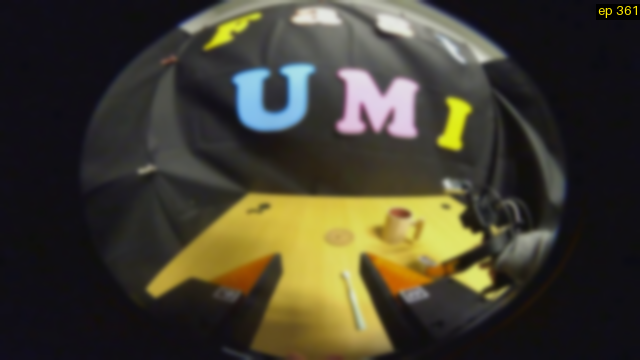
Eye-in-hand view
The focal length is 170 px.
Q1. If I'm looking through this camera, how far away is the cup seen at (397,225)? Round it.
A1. 15 in

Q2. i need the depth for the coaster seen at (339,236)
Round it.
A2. 18 in

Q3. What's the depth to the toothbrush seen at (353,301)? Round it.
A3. 9 in

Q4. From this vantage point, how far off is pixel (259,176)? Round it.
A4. 28 in

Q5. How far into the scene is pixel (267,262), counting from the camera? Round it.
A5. 5 in

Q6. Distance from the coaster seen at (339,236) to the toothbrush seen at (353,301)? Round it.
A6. 10 in

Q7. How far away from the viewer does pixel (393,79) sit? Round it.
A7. 20 in

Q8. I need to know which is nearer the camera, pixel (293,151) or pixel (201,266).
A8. pixel (201,266)

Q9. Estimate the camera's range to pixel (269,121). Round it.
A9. 23 in

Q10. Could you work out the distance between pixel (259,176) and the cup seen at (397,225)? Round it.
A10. 24 in

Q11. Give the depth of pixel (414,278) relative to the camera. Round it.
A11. 3 in

